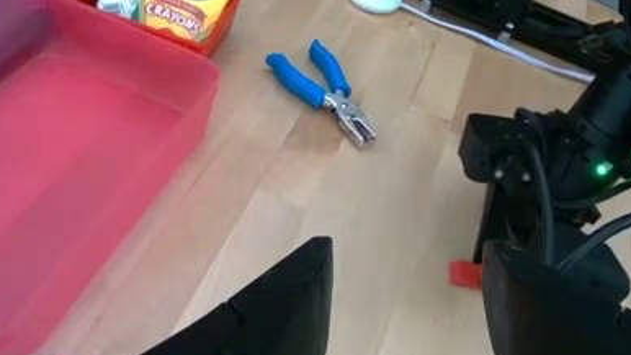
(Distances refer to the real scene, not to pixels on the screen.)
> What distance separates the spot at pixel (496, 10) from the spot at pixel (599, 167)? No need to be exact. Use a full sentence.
The spot at pixel (599, 167) lies at a distance from the spot at pixel (496, 10) of about 38 cm.
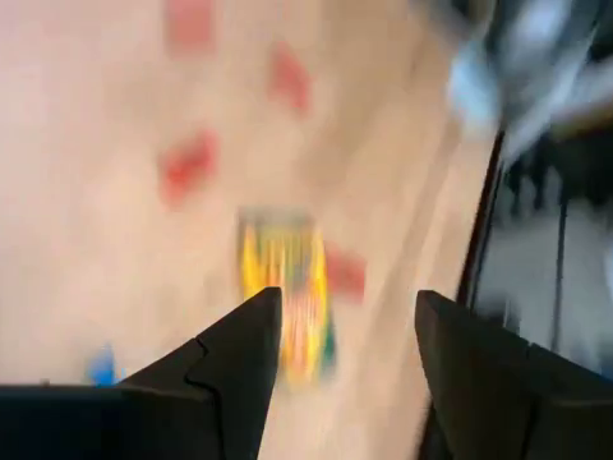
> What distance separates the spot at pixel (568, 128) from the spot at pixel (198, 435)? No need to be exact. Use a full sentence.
The spot at pixel (198, 435) lies at a distance from the spot at pixel (568, 128) of about 86 cm.
